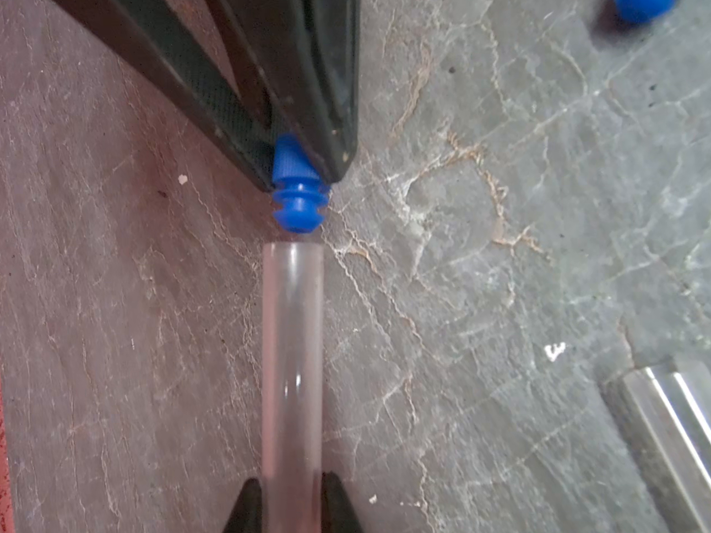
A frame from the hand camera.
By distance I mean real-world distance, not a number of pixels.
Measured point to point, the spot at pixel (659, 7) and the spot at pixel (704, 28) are 13 mm apart.
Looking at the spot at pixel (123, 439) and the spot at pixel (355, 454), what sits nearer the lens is the spot at pixel (355, 454).
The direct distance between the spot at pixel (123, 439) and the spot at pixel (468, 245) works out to 225 mm.
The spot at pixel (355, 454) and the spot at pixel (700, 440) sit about 98 mm from each other.
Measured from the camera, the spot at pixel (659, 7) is 112 mm away.
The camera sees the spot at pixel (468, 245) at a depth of 133 mm.
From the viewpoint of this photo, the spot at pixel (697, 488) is 107 mm away.
